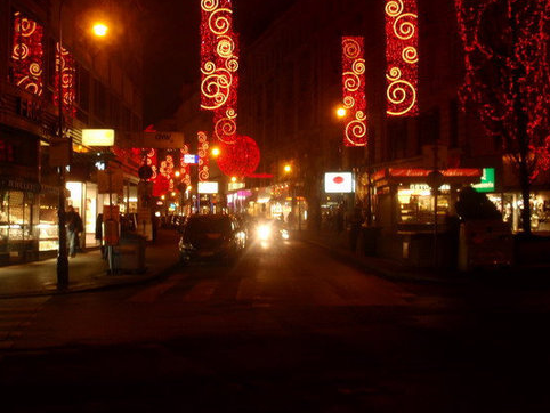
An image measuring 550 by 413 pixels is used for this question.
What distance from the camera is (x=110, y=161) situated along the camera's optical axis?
33141mm

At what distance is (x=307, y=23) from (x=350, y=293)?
59024mm

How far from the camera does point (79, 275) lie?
20012 millimetres

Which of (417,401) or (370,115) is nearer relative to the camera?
(417,401)

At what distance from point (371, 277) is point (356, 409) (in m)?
13.8

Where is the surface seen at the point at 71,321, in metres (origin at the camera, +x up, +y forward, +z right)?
(-1.89, 11.84, -3.35)

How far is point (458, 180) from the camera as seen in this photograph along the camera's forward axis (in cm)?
3073

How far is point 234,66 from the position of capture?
3178 cm

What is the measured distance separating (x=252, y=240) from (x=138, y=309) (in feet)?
113

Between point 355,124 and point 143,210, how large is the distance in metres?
21.6

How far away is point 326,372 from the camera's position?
785 cm

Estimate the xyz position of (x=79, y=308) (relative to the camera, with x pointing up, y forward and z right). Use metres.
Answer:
(-1.92, 13.54, -3.68)

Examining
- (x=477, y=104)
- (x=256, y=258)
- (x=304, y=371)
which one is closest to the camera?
(x=304, y=371)

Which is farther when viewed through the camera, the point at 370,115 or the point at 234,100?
the point at 370,115

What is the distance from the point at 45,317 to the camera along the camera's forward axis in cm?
1222

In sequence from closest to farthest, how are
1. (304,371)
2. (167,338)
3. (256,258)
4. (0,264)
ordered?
(304,371), (167,338), (0,264), (256,258)

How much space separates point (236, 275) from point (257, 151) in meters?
28.5

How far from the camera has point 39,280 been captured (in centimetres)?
1838

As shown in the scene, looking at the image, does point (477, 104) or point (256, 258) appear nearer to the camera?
point (256, 258)

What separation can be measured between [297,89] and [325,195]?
1981cm

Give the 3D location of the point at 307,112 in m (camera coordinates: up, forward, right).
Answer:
(9.28, 70.99, 3.20)

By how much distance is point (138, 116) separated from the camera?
47.6m

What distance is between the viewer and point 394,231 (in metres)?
25.7
